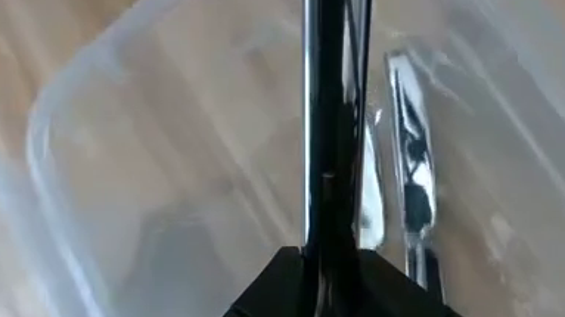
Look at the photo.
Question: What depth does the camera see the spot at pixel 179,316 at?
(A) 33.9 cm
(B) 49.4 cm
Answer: (A) 33.9 cm

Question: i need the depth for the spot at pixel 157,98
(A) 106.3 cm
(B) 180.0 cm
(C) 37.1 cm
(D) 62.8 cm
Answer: (C) 37.1 cm

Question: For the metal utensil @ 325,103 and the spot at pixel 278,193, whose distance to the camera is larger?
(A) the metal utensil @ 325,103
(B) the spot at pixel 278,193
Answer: (B) the spot at pixel 278,193

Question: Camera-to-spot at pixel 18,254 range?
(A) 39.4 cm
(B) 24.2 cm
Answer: (A) 39.4 cm

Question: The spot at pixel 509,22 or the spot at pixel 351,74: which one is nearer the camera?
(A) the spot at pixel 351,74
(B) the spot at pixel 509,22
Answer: (A) the spot at pixel 351,74

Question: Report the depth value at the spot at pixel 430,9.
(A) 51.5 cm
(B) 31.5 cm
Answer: (B) 31.5 cm

